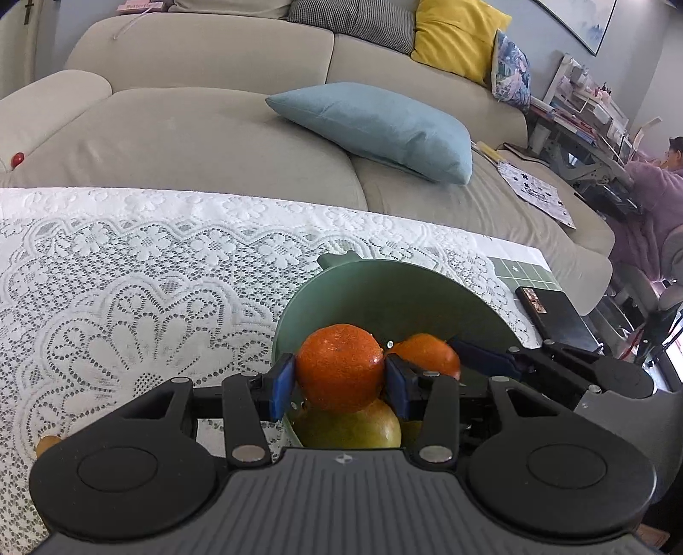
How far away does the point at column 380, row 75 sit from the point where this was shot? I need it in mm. approximately 959 mm
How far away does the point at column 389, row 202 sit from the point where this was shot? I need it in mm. approximately 555 mm
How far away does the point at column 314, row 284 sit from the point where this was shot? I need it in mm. approximately 210 mm
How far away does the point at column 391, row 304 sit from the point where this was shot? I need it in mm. approximately 267 mm
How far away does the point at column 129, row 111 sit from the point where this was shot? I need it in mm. approximately 522 mm
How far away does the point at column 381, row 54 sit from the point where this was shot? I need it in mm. approximately 923 mm
